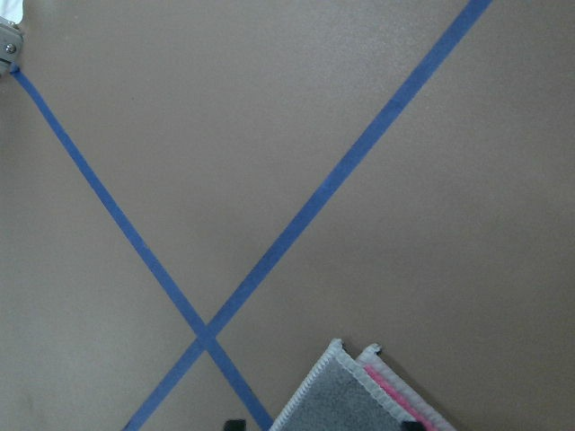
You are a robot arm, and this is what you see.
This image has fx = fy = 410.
### The spot at 318,119 or the spot at 116,29: which one is nearer the camera?
spot at 318,119

### Tell me the distance from the viewpoint to the spot at 318,111. [centimetres] Just the number.
25.3

### what depth is the spot at 528,338 at
[centimetres] Just the number.
18.5

### I need to know which is nearer the camera, the spot at 204,14 or the spot at 417,118.
spot at 417,118

